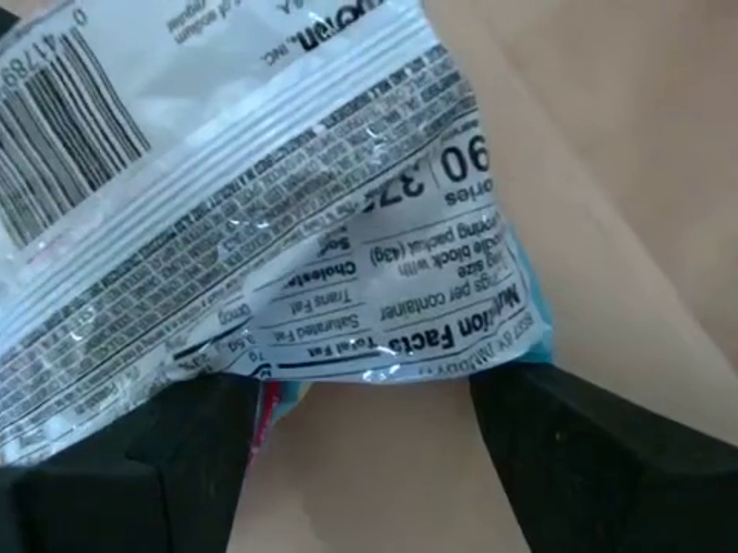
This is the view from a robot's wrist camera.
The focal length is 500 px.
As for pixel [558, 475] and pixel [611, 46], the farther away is pixel [611, 46].
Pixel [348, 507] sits 111 millimetres from the camera.
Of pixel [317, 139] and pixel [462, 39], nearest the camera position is pixel [317, 139].
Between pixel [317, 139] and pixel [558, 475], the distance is 63 millimetres.
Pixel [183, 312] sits 74 millimetres from the camera.
